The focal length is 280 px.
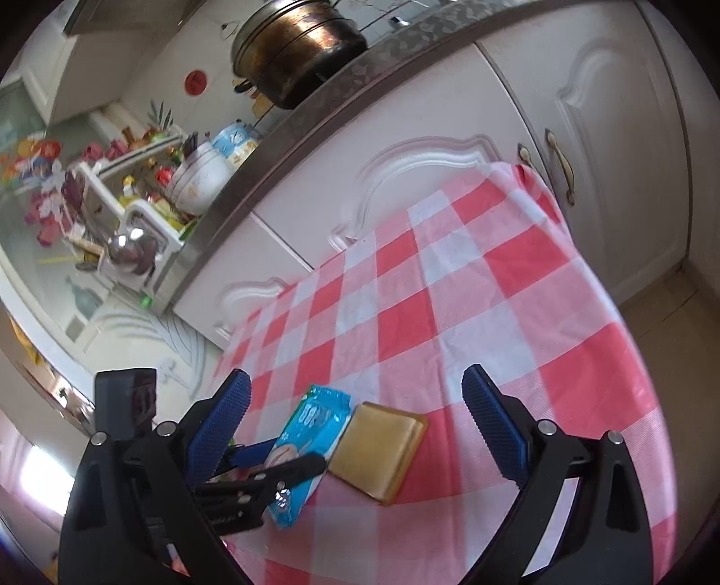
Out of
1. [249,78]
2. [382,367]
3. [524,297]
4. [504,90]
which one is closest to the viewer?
[524,297]

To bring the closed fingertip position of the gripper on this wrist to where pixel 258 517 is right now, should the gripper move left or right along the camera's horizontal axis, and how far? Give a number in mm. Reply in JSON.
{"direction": "left", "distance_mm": 53}

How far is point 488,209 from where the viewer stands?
240 mm

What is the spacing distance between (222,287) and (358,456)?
1.556 feet

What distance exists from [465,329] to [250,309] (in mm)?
480

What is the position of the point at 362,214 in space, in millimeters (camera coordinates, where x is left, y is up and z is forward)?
(-9, 116, 393)

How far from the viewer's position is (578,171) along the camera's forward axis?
286 millimetres

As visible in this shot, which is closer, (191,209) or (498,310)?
(498,310)

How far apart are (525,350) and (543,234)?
0.098 m

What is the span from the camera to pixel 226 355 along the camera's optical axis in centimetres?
51.4

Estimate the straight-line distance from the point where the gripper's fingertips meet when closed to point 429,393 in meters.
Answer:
0.065

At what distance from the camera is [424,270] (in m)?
0.252

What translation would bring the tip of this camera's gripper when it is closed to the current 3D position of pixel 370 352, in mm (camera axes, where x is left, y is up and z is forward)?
(-11, -14, 103)

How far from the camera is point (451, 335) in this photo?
7.24 inches

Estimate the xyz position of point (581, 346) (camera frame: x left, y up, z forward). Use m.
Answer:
(-0.121, -0.029, 0.110)

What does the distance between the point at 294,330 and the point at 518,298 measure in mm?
281

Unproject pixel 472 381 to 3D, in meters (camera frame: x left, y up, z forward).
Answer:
(-0.047, -0.036, 0.101)

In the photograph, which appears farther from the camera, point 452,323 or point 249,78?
point 249,78

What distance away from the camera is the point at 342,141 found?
1.062 feet

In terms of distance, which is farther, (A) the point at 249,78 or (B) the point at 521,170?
(A) the point at 249,78

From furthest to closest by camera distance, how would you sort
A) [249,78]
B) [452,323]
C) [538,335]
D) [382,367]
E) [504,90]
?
1. [249,78]
2. [504,90]
3. [382,367]
4. [452,323]
5. [538,335]

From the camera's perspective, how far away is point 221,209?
37.8 centimetres

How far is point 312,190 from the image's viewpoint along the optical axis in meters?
0.375

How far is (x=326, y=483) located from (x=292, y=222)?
1.178 feet

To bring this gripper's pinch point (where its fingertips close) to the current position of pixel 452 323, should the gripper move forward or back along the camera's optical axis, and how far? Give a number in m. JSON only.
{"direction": "forward", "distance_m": 0.061}

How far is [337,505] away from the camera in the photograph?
0.481 feet

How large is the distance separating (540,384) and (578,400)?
25 millimetres
